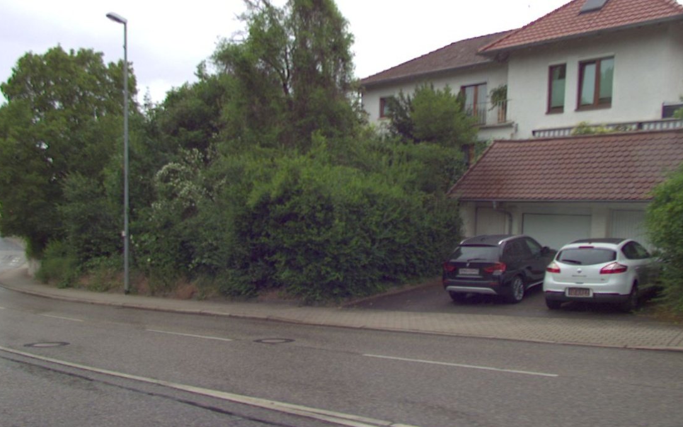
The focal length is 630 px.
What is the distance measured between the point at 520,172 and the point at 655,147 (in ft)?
11.9

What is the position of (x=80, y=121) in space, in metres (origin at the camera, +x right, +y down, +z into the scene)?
(-15.15, -5.22, 35.98)

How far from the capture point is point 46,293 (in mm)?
25719

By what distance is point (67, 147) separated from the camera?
113ft

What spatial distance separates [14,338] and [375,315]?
7724mm

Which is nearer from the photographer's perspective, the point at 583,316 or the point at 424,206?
the point at 583,316

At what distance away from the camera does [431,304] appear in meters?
15.7

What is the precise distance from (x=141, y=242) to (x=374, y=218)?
10579mm

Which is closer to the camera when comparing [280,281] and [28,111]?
[280,281]

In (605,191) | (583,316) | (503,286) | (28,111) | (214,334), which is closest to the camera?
(214,334)

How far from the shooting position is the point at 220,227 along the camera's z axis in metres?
20.3

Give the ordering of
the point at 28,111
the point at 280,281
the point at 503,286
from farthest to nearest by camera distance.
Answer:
the point at 28,111 → the point at 280,281 → the point at 503,286

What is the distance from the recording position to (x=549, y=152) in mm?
18709

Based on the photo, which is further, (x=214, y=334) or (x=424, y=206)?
(x=424, y=206)

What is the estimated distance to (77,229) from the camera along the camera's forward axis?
28.9 metres

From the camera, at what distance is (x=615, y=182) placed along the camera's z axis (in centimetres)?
1685

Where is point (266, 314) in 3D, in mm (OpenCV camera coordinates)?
(-1912, 2474, 15597)

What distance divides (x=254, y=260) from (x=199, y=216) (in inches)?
149

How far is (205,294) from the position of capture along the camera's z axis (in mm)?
20427

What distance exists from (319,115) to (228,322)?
8.38 metres

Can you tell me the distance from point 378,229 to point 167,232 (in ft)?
29.5

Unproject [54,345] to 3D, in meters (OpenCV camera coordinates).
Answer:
(-4.93, 2.19, 10.42)

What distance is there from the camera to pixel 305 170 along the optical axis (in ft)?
55.0
